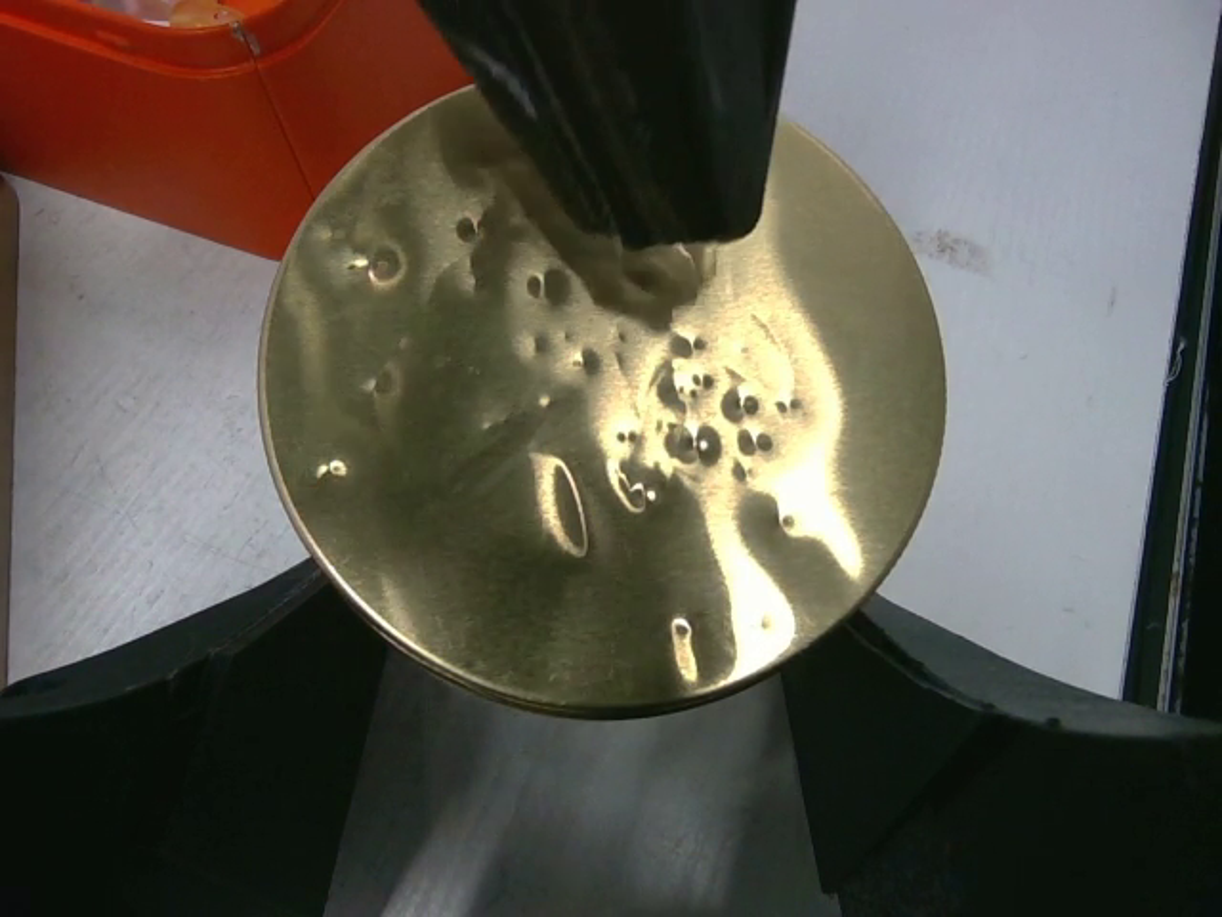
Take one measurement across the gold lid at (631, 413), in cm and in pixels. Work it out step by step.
Actual size ≈ 7.9 cm
Edges: (257, 373), (943, 448)
Apparent size = sqrt((943 - 257)^2 + (448 - 373)^2) = 690 px
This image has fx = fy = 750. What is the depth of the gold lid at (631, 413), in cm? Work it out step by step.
Depth = focal length * actual size / apparent size = 750 * 7.9 / 690 = 8.6 cm
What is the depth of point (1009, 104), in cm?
21.6
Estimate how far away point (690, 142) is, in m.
0.063
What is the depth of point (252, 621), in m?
0.095
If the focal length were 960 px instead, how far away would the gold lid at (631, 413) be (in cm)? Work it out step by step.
Depth = focal length * actual size / apparent size = 960 * 7.9 / 690 = 11.0 cm
